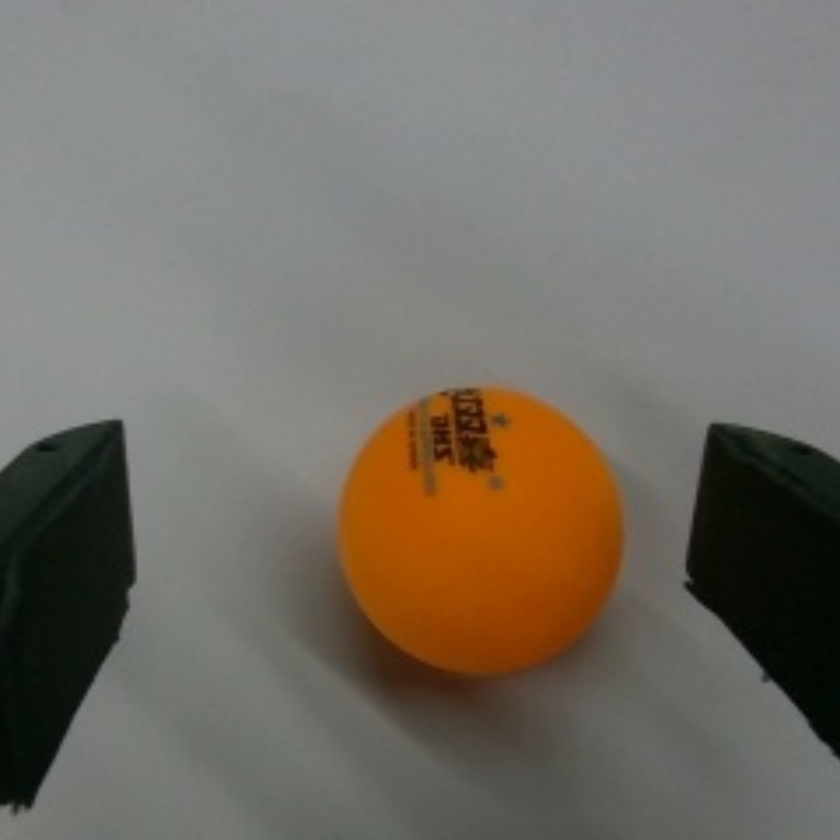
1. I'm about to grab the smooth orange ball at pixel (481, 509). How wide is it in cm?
around 3.6cm
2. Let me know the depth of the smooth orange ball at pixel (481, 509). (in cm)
around 9.1cm
